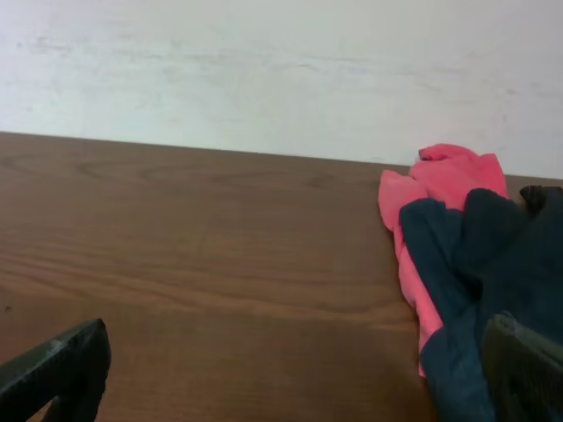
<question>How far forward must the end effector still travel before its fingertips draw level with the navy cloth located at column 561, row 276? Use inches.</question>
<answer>~7.6 inches</answer>
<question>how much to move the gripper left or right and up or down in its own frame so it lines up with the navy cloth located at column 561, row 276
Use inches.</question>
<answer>Right by 8.8 inches, down by 4.4 inches</answer>
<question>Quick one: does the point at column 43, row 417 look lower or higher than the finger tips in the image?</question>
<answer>Lower</answer>
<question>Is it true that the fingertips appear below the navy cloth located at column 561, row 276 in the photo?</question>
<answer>Yes</answer>
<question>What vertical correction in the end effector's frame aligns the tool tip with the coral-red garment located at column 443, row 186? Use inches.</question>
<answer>Down by 3.9 inches</answer>
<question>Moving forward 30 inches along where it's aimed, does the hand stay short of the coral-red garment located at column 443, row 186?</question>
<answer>No</answer>
